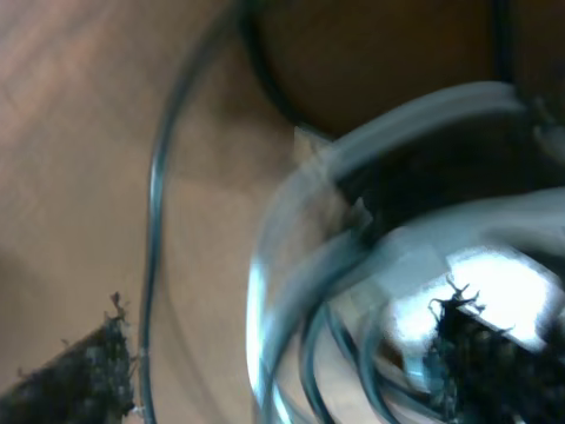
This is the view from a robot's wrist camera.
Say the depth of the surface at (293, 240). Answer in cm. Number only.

13

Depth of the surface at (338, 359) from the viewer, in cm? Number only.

14

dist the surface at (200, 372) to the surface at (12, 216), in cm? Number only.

12

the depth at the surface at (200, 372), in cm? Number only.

17

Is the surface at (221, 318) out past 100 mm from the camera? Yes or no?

Yes.

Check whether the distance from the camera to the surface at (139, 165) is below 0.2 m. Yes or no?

Yes.

